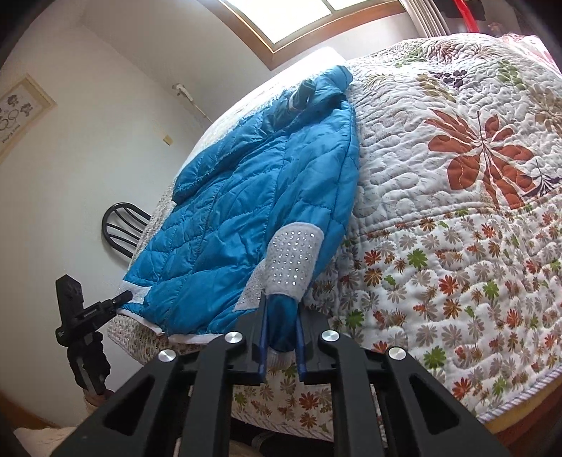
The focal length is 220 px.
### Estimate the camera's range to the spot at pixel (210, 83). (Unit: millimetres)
Approximately 1716 mm

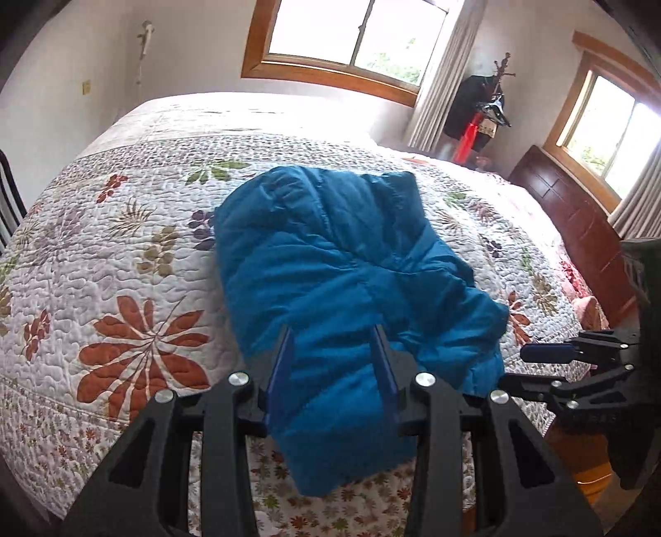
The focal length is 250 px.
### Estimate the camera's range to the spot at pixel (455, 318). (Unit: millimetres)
Approximately 166 mm

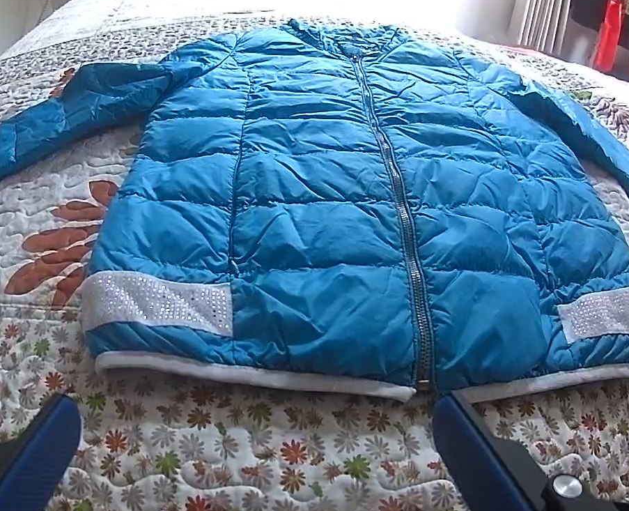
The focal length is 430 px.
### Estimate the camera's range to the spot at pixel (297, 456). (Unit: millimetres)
Approximately 211 mm

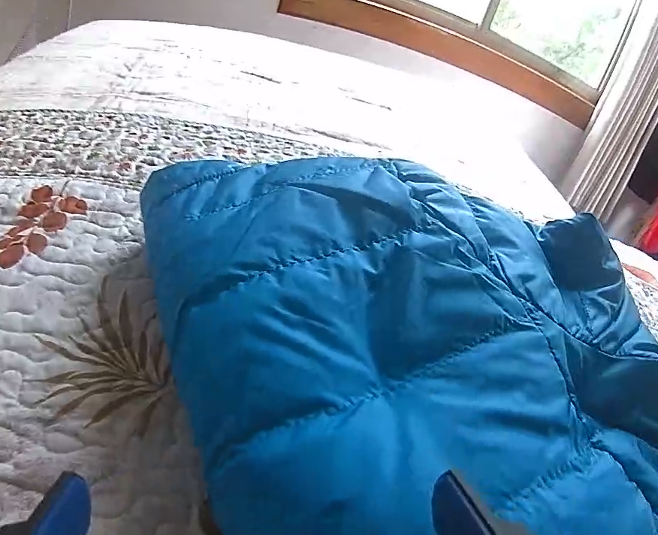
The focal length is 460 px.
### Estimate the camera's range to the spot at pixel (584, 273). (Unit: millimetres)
Approximately 235 mm

